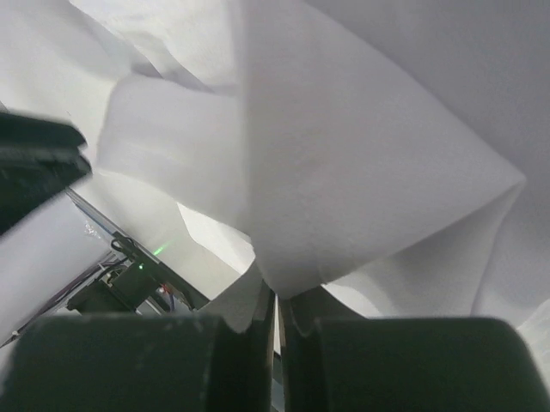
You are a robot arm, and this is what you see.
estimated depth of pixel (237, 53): 121 mm
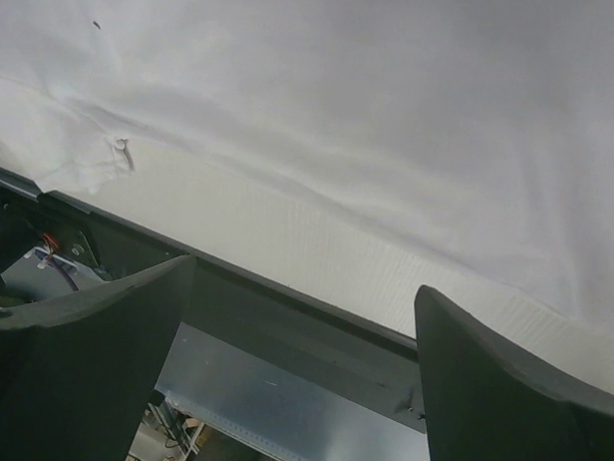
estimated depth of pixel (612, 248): 206 mm
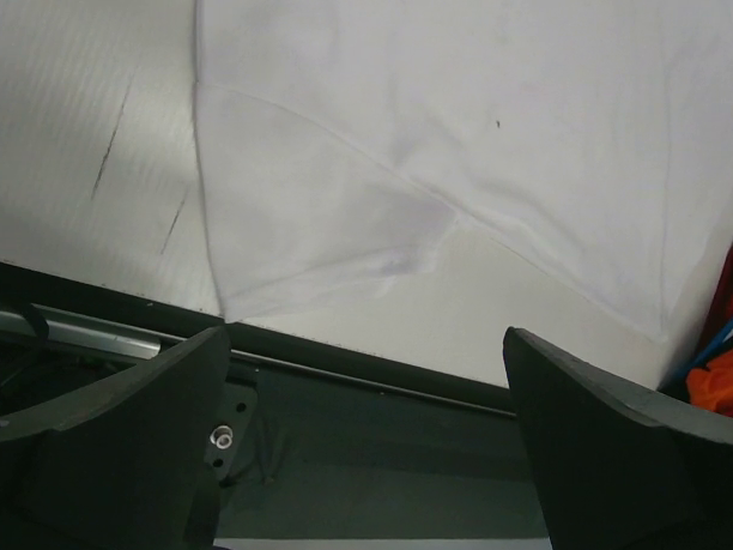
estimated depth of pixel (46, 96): 215 mm
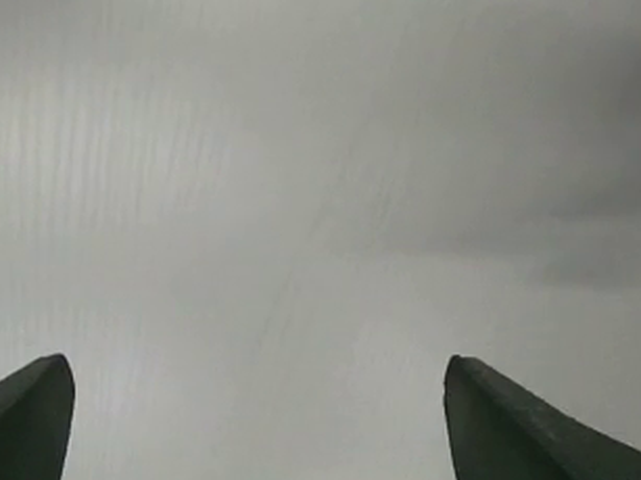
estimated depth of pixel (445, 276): 391 mm
